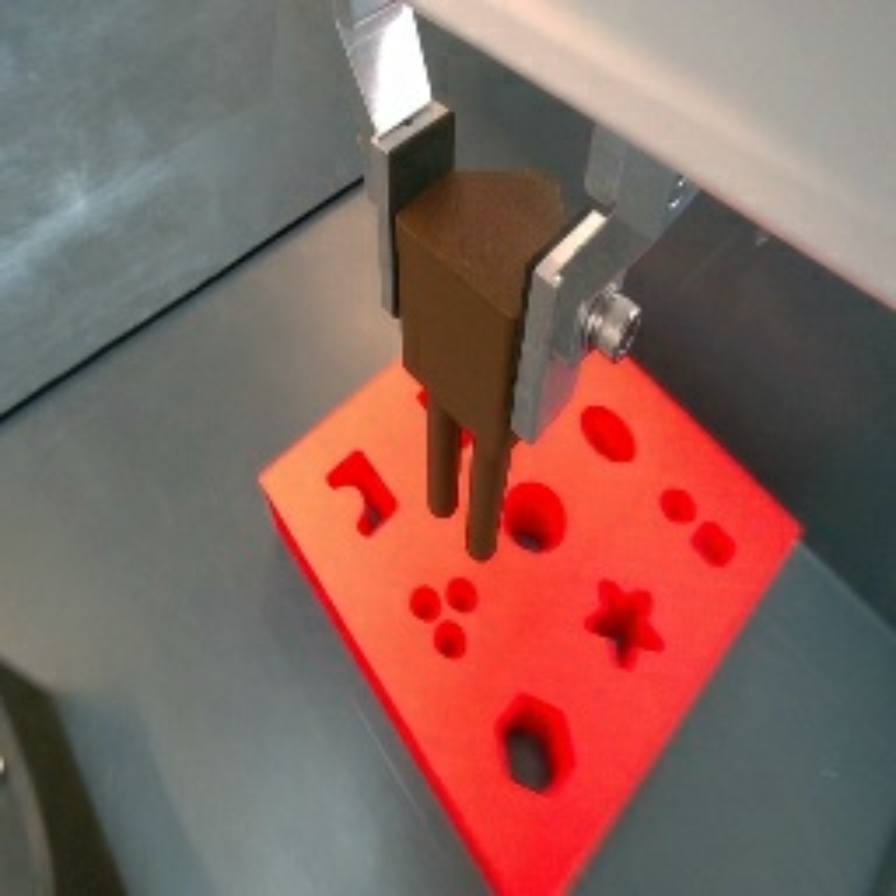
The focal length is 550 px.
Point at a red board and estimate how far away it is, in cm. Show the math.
Pixel: (631, 554)
Opposite edges: (387, 705), (691, 421)
Span in the image = √((691 − 387)² + (705 − 421)²) = 416 px
Real span ≈ 22.9 cm
Distance = focal length × real span / span in the image = 550 × 22.9 / 416 = 30.3 cm
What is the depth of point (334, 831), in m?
0.29
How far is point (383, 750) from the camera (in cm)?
31.0
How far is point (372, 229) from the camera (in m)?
0.49
